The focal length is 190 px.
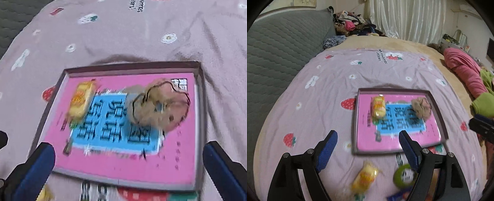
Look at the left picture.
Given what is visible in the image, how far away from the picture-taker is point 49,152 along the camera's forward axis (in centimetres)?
10.7

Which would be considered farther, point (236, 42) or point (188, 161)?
point (236, 42)

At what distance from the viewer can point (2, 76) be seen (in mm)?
535

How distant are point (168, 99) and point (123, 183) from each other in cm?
14.8

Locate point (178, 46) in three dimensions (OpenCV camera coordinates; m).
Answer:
(0.121, -0.117, 0.383)

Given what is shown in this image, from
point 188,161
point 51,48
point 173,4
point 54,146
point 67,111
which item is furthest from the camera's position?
point 51,48

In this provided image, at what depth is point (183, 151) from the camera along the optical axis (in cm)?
26.8

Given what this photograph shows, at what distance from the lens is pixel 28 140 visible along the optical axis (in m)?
0.366

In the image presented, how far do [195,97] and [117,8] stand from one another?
42.1cm

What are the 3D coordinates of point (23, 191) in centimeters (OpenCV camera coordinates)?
(-4.7, 4.3, 7.1)

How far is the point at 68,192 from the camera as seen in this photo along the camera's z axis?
0.284 m

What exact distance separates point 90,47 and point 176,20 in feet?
0.784

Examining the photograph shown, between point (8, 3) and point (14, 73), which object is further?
point (8, 3)

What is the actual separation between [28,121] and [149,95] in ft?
0.945

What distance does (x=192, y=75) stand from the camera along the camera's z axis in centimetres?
33.6

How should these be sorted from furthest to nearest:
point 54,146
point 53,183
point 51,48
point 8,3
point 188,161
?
point 8,3
point 51,48
point 54,146
point 53,183
point 188,161

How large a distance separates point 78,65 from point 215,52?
324 millimetres

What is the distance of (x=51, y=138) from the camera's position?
0.353 m

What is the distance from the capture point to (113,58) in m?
0.414

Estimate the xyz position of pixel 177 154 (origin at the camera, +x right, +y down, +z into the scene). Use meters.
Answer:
(0.081, 0.083, 0.269)

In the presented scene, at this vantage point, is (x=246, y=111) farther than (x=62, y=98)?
No

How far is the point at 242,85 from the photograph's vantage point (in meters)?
0.291

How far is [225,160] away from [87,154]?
0.866 ft
